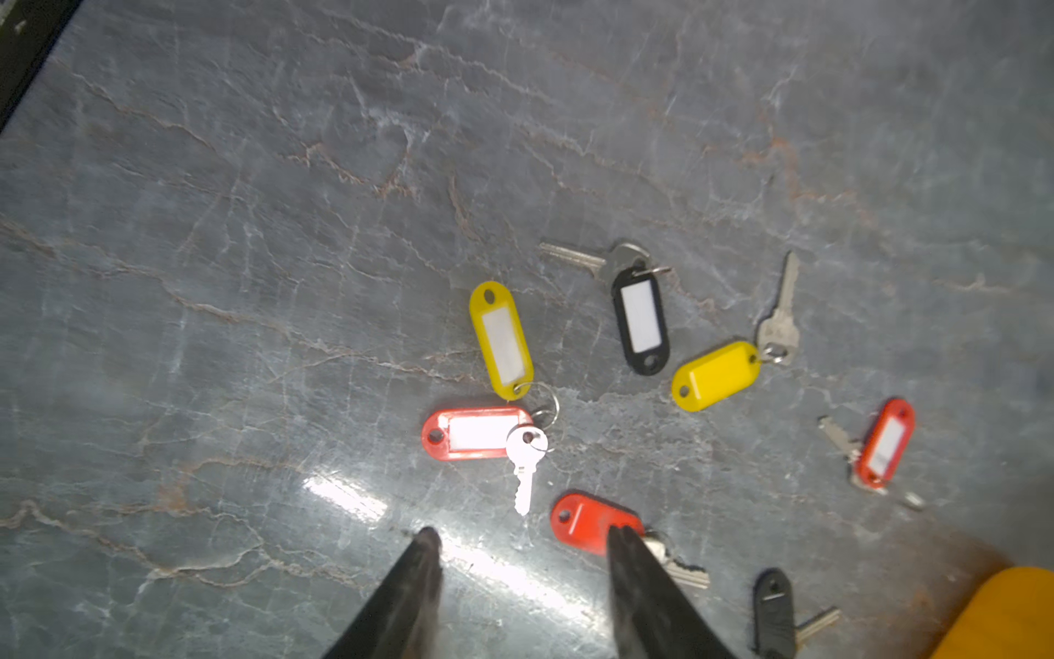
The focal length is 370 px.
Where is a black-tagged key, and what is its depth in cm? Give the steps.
Location: (634, 289)
Edge pixels: (630, 267), (651, 375)
Size in pixels = √((651 - 630)² + (375 - 267)²) = 110 px
Actual size ≈ 4.9 cm
Depth = focal length × actual size / size in pixels = 370 × 4.9 / 110 = 16.5 cm
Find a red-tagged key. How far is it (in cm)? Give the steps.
Location: (466, 433)
Edge pixels: (421, 436), (511, 431)
Size in pixels = √((511 - 421)² + (436 - 431)²) = 90 px
Actual size ≈ 3.9 cm
Depth = focal length × actual size / size in pixels = 370 × 3.9 / 90 = 16.0 cm
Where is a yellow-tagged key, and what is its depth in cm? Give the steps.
Location: (722, 372)
Edge pixels: (673, 396), (757, 355)
Size in pixels = √((757 - 673)² + (396 - 355)²) = 93 px
Actual size ≈ 4.8 cm
Depth = focal length × actual size / size in pixels = 370 × 4.8 / 93 = 19.1 cm
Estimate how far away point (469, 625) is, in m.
0.167
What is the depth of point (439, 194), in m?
0.155
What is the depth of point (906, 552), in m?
0.210
